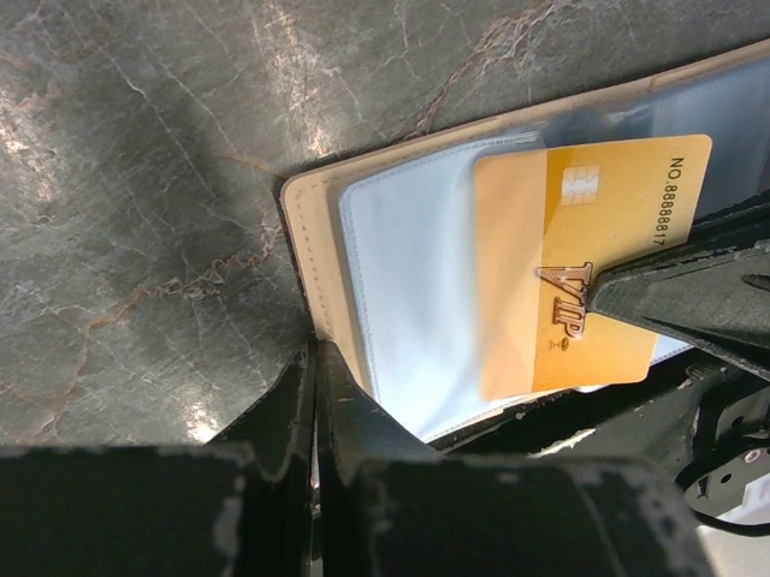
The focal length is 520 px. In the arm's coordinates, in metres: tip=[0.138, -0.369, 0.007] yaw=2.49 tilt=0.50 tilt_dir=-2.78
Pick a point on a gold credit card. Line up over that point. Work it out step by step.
Gold credit card: pixel (582, 207)
Where the gripper would land: (314, 350)
Error right in the picture ≈ 0.068 m
Error up in the picture ≈ 0.042 m
Picture right, in the arm's axes = (cos(yaw), sin(yaw)) = (cos(2.49), sin(2.49)) = (-0.795, 0.606)
Picture up, in the arm's axes = (-sin(yaw), cos(yaw)) = (-0.606, -0.795)
Move = error right × picture right + error up × picture up = 0.068 × (-0.795, 0.606) + 0.042 × (-0.606, -0.795) = (-0.080, 0.008) m
New position = tip + move = (0.138, -0.369) + (-0.080, 0.008) = (0.058, -0.361) m
Length of the move = √((-0.080)² + 0.008²) = 0.080 m
Lined up before moving (within 0.02 m)? 0.080 ≥ 0.02, so no
